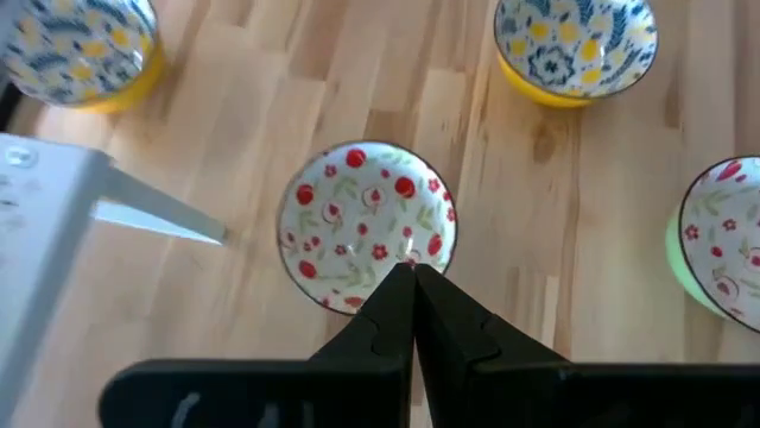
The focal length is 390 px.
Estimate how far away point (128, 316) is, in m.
0.301
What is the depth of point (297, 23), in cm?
36.5
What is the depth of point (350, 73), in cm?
35.0
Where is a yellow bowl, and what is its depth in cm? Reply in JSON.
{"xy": [576, 45], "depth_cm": 33.3}
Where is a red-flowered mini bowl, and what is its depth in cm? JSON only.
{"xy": [368, 213], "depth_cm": 29.8}
